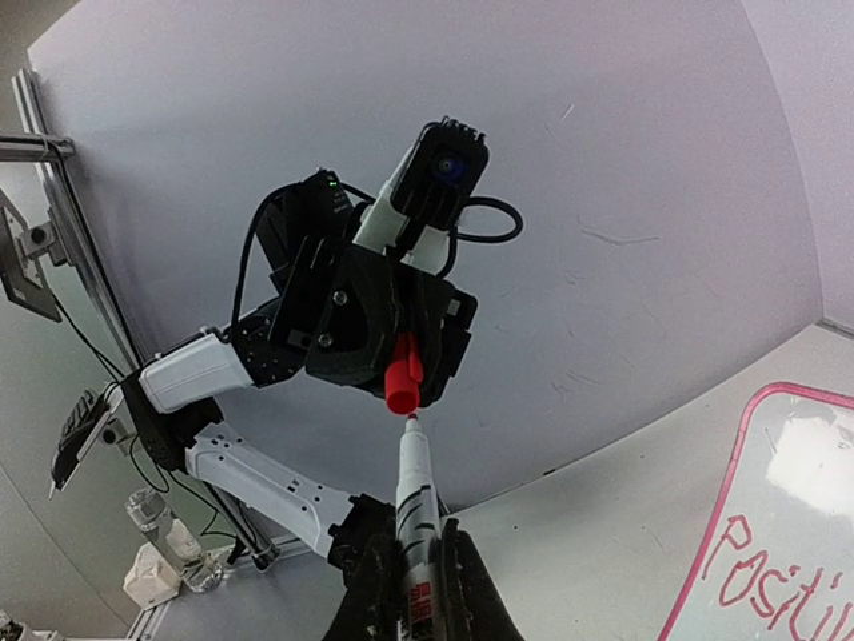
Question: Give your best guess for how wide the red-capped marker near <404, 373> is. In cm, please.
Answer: 1.3 centimetres

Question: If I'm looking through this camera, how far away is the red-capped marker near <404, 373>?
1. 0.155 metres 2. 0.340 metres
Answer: 1

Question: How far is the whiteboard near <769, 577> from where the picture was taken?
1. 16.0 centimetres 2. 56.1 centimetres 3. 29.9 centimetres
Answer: 1

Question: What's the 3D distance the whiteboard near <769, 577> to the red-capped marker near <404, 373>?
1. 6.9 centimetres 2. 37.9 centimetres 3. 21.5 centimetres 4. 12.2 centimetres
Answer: 3

